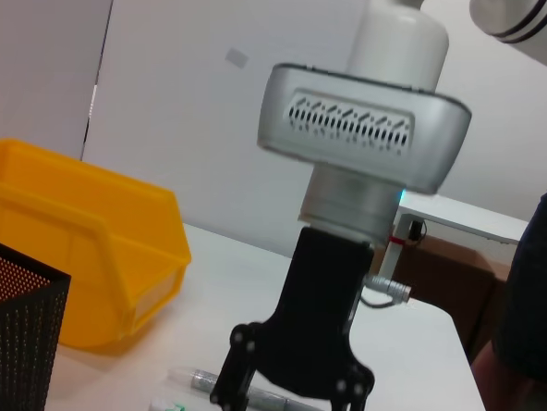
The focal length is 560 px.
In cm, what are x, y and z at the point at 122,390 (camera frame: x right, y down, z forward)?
(-11.5, 14.0, 42.8)

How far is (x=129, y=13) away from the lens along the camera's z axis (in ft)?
2.64

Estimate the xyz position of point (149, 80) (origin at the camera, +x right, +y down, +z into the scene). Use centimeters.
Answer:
(-18.3, -18.3, 82.8)

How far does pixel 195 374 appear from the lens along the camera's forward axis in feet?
1.54

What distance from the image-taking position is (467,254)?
259.2cm

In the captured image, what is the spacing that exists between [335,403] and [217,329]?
10.20 inches

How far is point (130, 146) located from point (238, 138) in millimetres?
167

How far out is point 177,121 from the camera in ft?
2.75

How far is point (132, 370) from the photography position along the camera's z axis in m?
0.45

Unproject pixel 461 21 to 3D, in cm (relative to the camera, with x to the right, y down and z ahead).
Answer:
(80.9, -79.1, 246.9)

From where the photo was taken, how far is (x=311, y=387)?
0.32 meters

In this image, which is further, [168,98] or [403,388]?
[168,98]

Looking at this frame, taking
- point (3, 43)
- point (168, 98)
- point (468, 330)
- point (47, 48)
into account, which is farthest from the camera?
point (468, 330)

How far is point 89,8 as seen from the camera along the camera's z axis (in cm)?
75.1

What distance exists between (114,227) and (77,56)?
321 mm

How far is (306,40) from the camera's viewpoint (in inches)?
31.19

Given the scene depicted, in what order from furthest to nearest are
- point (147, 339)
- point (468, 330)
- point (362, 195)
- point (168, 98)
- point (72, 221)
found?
point (468, 330) → point (168, 98) → point (147, 339) → point (72, 221) → point (362, 195)

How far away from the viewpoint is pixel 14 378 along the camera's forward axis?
0.32 m

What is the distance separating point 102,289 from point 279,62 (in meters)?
0.48

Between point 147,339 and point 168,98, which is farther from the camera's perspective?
point 168,98

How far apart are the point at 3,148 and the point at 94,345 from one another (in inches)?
9.00

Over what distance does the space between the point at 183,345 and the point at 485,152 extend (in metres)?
2.37

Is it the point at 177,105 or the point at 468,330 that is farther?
the point at 468,330
